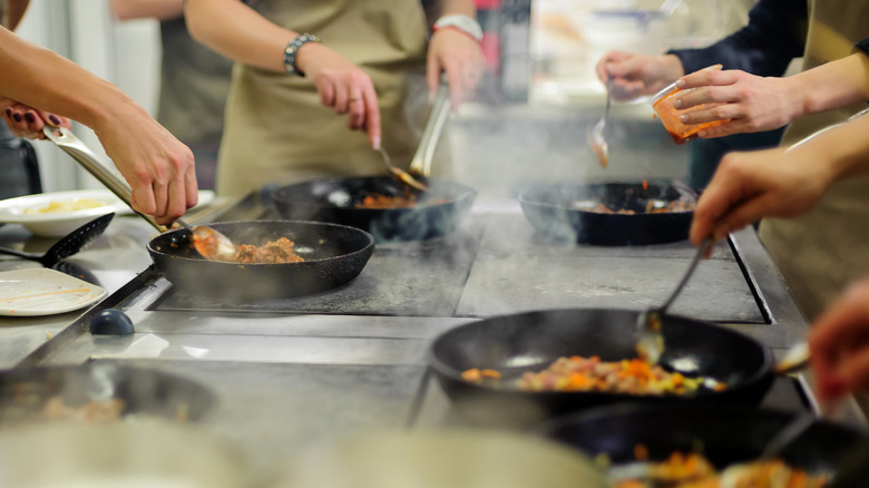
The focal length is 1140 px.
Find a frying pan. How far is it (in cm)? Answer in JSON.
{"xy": [605, 342], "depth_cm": 99.3}
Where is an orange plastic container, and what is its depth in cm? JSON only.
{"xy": [674, 114], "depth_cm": 118.4}
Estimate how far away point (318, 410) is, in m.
0.903
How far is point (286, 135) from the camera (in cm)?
159.0
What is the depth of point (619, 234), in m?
1.296
